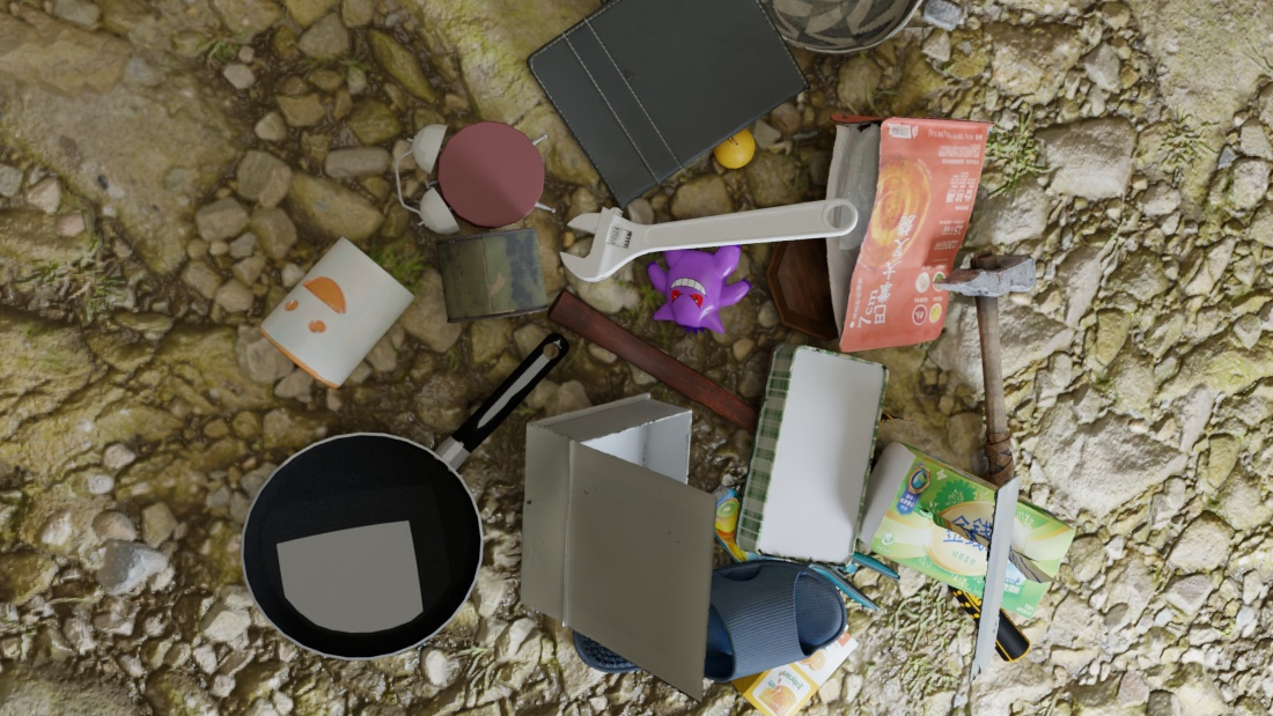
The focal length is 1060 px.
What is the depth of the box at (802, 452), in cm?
101.8
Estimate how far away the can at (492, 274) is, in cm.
93.4
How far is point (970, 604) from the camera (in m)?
1.089
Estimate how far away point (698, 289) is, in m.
0.973
